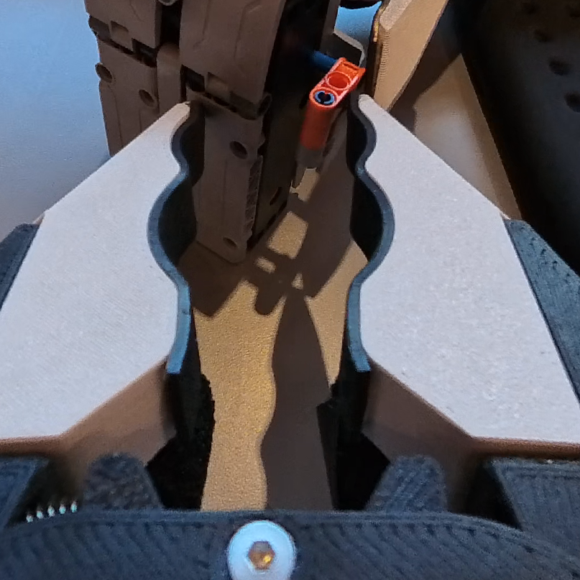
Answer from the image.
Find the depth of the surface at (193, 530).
I'd say 5.9 cm.

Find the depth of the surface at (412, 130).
I'd say 24.4 cm.

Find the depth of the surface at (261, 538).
I'd say 5.9 cm.

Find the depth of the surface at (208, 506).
I'd say 17.6 cm.

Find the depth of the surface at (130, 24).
I'd say 13.4 cm.

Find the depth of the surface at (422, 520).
I'd say 5.9 cm.

